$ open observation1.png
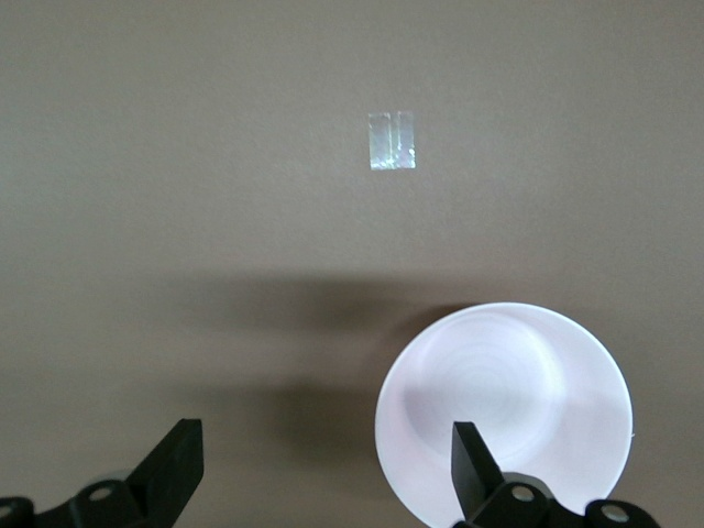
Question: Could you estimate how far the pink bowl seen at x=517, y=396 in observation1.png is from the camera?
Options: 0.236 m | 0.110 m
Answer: 0.236 m

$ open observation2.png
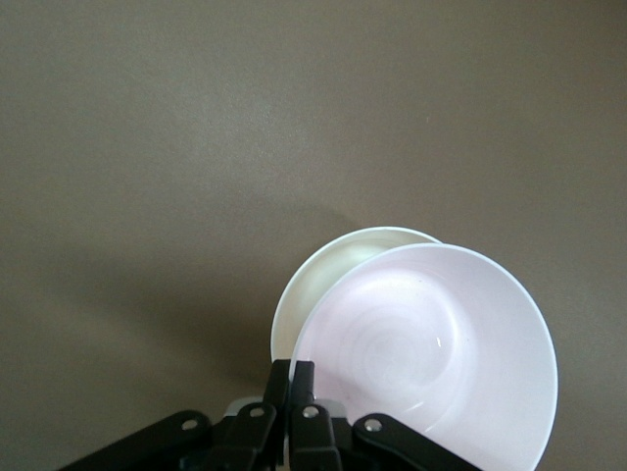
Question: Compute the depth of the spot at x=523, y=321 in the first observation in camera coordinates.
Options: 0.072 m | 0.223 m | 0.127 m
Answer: 0.223 m

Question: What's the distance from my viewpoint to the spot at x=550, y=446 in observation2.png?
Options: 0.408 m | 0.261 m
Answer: 0.261 m

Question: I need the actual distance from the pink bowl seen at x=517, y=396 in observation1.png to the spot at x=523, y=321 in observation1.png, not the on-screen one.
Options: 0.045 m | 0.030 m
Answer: 0.045 m

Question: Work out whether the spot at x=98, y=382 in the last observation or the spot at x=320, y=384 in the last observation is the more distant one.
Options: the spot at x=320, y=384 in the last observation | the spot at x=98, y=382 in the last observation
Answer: the spot at x=98, y=382 in the last observation

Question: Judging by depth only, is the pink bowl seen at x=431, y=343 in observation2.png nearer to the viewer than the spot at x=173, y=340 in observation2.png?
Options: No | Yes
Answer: Yes

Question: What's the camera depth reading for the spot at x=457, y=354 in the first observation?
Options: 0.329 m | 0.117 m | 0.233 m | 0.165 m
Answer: 0.233 m

